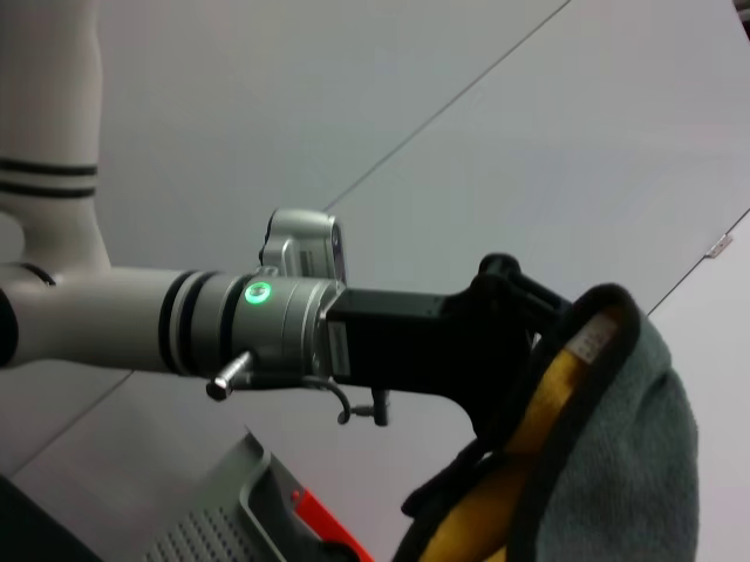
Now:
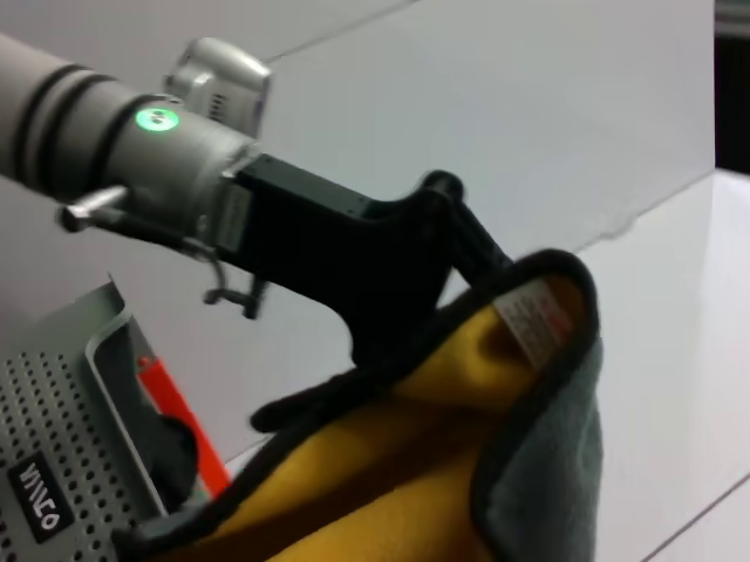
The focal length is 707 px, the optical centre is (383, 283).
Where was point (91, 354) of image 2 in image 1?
[246, 500]
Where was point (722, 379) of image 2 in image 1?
out of view
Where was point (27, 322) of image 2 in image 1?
[190, 485]
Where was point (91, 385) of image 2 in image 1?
[251, 529]
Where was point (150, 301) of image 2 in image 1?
[288, 439]
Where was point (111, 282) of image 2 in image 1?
[249, 433]
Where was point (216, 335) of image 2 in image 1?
[353, 454]
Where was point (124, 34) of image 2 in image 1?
[211, 220]
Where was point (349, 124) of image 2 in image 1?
[419, 231]
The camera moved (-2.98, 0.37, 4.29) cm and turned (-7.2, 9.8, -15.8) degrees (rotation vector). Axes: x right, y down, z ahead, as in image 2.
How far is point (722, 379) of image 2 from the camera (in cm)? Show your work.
Match in image 1: out of view, so can't triangulate
Estimated depth: about 70.7 cm
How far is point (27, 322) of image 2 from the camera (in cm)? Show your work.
Match in image 1: (190, 485)
Lens distortion: small
With the camera's turn undone = (190, 485) rotated by (7.2, -9.8, 15.8) degrees = (21, 324)
Shift in x = 21 - 27 = -6 px, too small to triangulate
Estimated depth: about 62.8 cm
